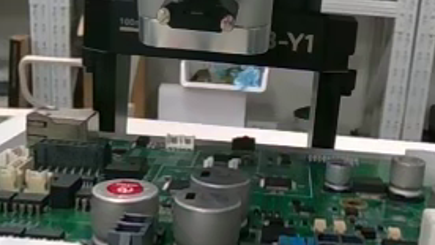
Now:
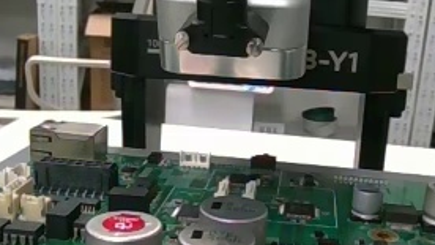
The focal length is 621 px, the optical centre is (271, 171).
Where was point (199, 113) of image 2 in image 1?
[192, 111]
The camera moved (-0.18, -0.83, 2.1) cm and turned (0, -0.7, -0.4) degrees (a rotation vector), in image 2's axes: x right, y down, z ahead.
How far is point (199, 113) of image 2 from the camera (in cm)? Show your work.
In image 1: (192, 111)
Lens distortion: small
Without the rotation = (192, 111) rotated by (0, 0.7, 0.4) degrees = (200, 111)
Shift in y = 111 − 113 = -2 px, too small to triangulate
Estimated depth ≈ 257.2 cm
